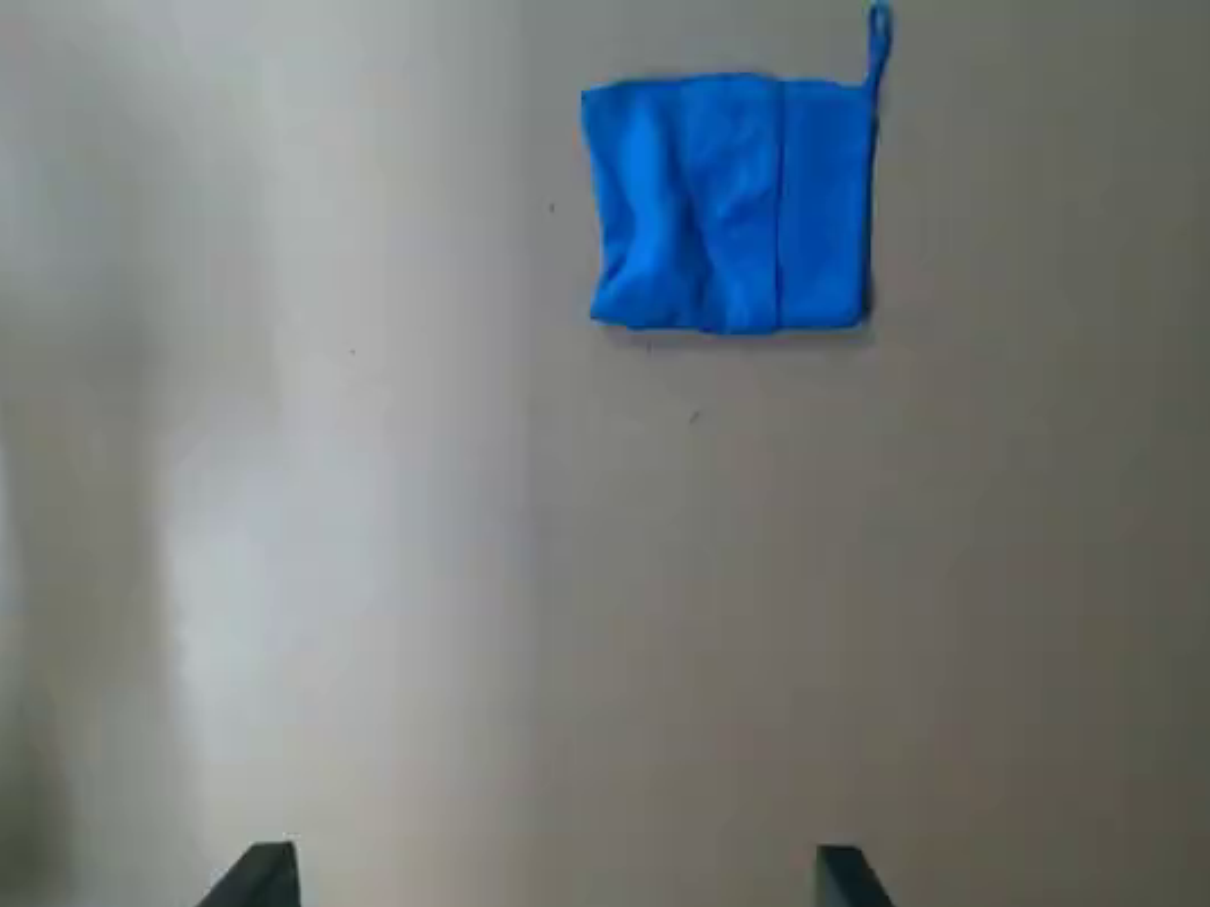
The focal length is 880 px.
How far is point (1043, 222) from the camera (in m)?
0.537
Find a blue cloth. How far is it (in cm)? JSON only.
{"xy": [731, 179], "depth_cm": 52.8}
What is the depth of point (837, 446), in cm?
57.4
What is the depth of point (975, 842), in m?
0.640
